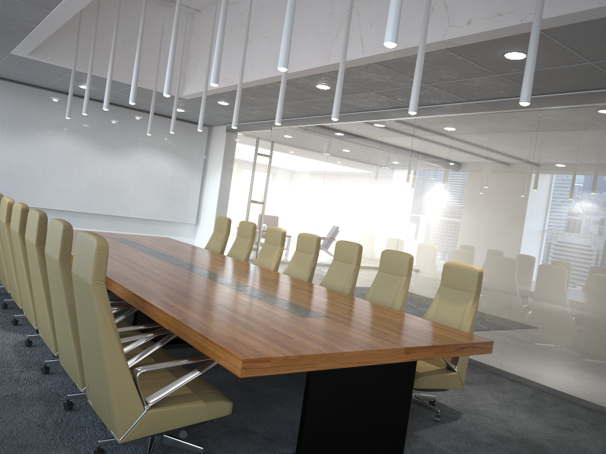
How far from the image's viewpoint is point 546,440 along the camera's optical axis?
461cm

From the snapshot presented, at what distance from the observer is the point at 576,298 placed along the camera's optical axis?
591cm

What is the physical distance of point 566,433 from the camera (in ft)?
15.9

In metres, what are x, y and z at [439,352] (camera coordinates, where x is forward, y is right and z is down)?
(3.72, 0.97, 0.89)

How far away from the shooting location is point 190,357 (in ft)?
10.5

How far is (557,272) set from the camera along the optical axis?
20.0 ft

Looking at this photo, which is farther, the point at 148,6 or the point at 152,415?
the point at 148,6

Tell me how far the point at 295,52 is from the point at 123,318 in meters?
4.28

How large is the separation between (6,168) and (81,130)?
5.67 feet

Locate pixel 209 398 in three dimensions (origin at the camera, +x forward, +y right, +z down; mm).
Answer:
(3293, -585, 1079)

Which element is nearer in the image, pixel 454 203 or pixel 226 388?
pixel 226 388

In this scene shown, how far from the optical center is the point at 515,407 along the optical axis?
17.7ft

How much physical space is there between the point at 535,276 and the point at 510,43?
2.85 meters

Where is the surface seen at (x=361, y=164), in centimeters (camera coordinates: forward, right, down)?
(889, 100, -107)

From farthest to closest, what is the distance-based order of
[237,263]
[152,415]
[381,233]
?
[381,233]
[237,263]
[152,415]

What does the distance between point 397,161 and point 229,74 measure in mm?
3012

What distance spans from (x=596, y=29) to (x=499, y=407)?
11.9ft

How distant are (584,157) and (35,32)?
22.7 feet

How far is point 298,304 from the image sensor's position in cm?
454

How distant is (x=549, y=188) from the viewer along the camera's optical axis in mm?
6269

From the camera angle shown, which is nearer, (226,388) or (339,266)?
(226,388)

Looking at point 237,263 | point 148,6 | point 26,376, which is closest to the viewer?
point 26,376

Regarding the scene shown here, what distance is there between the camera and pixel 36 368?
4613mm
